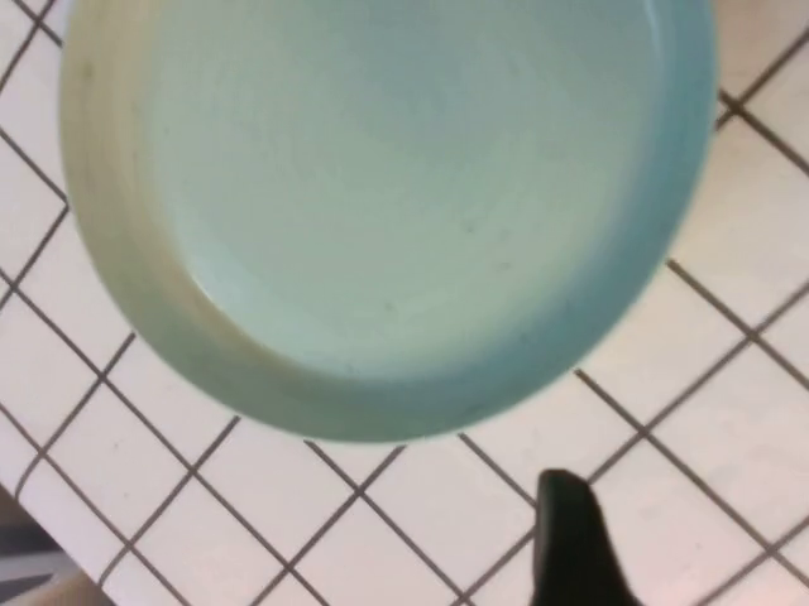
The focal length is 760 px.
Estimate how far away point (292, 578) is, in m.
0.332
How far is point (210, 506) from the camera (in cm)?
34.0
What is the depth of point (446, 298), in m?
0.279
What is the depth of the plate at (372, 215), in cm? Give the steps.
True span ≈ 21.4 cm
Opposite edges: (79, 220), (680, 220)
Span in pixels = 680 − 79 = 601 px
Depth = focal length × true span / span in pixels = 760 × 21.4 / 601 = 27.1 cm
